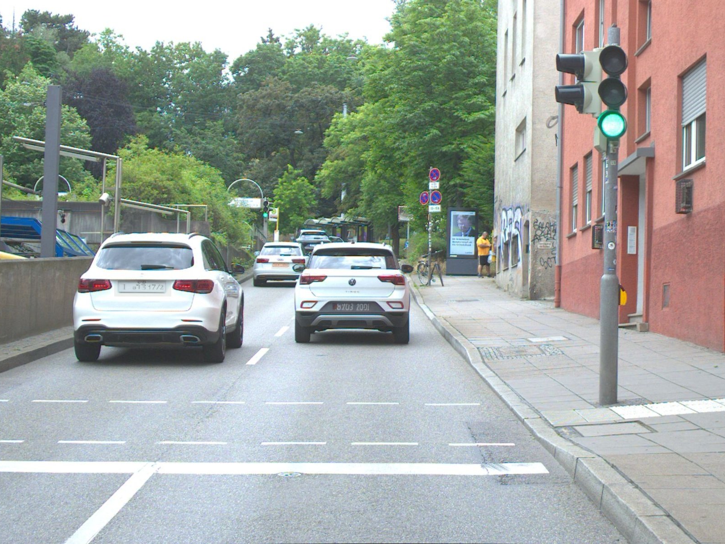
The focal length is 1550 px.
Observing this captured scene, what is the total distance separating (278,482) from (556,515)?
1.97m

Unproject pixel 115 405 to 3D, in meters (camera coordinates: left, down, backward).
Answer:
(2.28, 1.23, -14.35)

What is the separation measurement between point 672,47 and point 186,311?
837 centimetres

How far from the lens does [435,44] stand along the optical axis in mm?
60831

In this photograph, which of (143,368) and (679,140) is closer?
(143,368)

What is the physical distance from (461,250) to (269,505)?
50771 mm

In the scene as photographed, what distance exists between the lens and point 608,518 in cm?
852

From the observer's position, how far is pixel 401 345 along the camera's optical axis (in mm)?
23196

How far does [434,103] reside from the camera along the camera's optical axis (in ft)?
196

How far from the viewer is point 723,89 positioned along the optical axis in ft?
61.6

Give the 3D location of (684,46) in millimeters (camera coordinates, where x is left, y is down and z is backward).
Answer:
(-4414, -3071, -21224)

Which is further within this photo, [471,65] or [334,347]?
[471,65]

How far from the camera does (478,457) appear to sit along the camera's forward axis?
11.1 metres

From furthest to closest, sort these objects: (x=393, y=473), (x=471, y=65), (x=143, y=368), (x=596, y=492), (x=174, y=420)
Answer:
(x=471, y=65) > (x=143, y=368) > (x=174, y=420) > (x=393, y=473) > (x=596, y=492)

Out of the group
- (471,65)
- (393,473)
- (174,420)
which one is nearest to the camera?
(393,473)

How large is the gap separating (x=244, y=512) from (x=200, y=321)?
984cm

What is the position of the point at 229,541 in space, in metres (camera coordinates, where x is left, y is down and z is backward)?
(0.67, 1.36, -7.92)

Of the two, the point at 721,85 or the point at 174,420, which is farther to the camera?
the point at 721,85

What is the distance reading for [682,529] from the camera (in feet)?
24.6

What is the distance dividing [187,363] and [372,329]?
15.6 ft

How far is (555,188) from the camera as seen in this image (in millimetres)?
37927

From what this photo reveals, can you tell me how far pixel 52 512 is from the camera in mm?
8727

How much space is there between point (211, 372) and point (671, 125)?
805 cm
